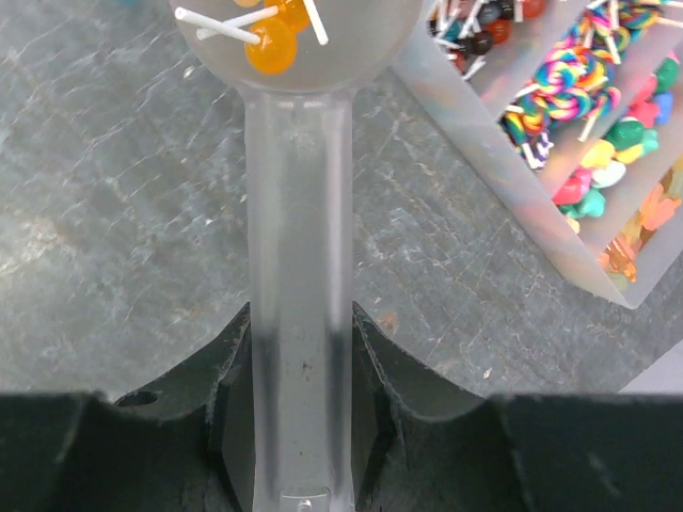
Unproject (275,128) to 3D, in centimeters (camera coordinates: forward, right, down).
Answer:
(10.5, -1.5, -2.9)

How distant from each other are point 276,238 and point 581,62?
26.9 centimetres

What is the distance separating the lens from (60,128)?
213 mm

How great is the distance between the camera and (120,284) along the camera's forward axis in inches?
9.76

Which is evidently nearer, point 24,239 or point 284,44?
point 284,44

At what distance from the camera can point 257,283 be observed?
11.4 centimetres

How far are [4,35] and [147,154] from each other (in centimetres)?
7.8

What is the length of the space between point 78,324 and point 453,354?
0.28 meters

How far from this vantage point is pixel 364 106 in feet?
0.92

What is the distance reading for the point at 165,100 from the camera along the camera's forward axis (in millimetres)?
231

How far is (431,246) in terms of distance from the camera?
33.6cm

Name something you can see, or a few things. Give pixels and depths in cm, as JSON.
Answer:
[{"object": "translucent scoop", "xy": [300, 245], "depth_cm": 11.2}]

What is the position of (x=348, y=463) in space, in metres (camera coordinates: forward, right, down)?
(0.121, 0.002, 0.055)

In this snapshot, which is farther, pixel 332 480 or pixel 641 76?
pixel 641 76

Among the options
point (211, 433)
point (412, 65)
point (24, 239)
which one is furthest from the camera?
point (412, 65)

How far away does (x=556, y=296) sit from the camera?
1.358ft

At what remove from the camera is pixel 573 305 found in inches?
16.89

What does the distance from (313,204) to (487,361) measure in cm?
33.5
